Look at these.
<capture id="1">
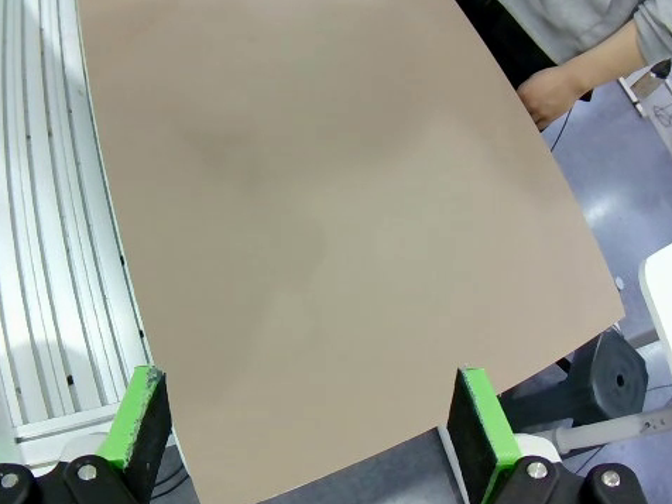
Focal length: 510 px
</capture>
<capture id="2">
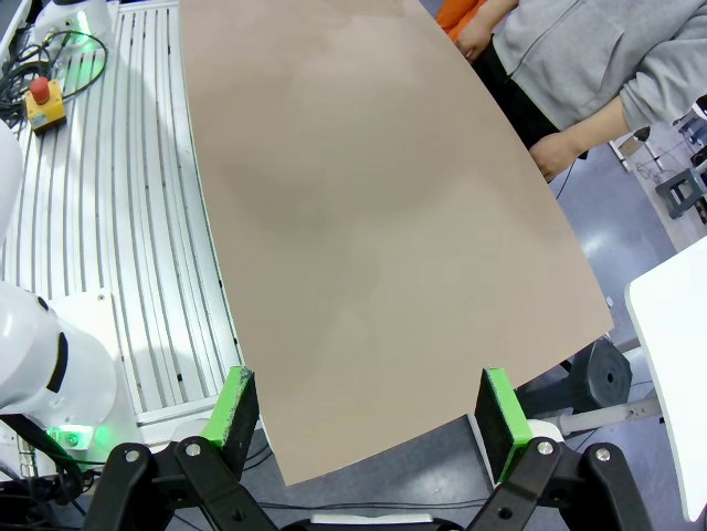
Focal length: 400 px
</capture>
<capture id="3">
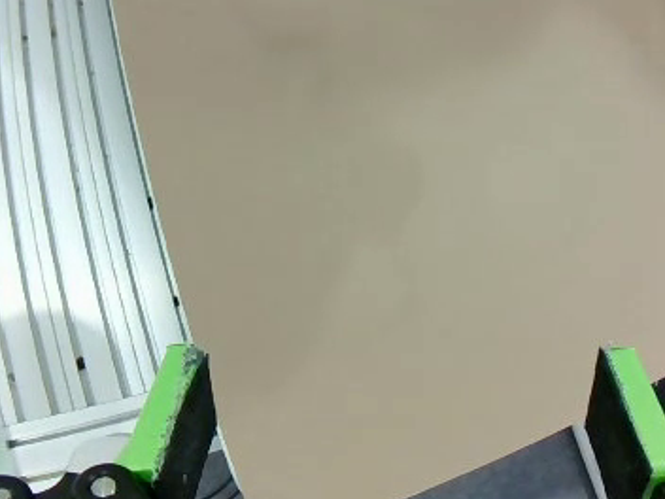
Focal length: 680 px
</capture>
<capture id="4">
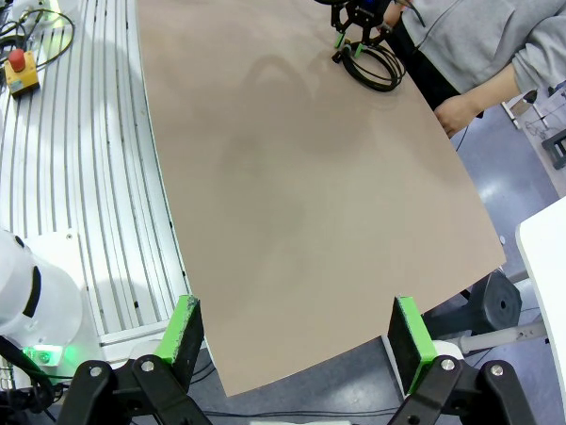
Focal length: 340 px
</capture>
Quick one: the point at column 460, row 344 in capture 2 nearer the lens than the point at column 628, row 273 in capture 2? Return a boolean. true
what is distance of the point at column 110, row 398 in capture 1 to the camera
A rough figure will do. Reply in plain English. The distance from the camera to the point at column 110, row 398 in capture 1 is 49 cm.
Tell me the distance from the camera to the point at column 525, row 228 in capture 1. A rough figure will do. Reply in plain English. The camera sees the point at column 525, row 228 in capture 1 at a depth of 62 cm.
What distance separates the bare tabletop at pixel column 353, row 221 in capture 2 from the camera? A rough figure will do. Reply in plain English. The distance between the lens and the bare tabletop at pixel column 353, row 221 in capture 2 is 51 cm.
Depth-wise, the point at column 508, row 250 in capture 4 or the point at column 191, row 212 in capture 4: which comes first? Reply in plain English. The nearer to the camera, of the point at column 508, row 250 in capture 4 and the point at column 191, row 212 in capture 4, is the point at column 191, row 212 in capture 4.
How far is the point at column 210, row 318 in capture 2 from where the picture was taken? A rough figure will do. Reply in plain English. The point at column 210, row 318 in capture 2 appears at a camera distance of 55 cm.
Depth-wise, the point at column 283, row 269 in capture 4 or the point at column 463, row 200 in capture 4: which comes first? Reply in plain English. For the point at column 283, row 269 in capture 4 versus the point at column 463, row 200 in capture 4, closer to the camera is the point at column 283, row 269 in capture 4.
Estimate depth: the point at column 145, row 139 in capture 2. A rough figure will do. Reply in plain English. Looking through the camera, the point at column 145, row 139 in capture 2 is about 63 cm away.
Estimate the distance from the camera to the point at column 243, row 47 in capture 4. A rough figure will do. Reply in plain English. Judging by eye, the point at column 243, row 47 in capture 4 is 60 cm from the camera.
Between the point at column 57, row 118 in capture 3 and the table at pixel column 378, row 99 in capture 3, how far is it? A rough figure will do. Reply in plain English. The table at pixel column 378, row 99 in capture 3 and the point at column 57, row 118 in capture 3 sit about 30 cm from each other.
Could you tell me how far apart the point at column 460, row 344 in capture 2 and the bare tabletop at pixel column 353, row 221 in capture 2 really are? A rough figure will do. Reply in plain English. Straight-line distance, the point at column 460, row 344 in capture 2 to the bare tabletop at pixel column 353, row 221 in capture 2: 21 cm.
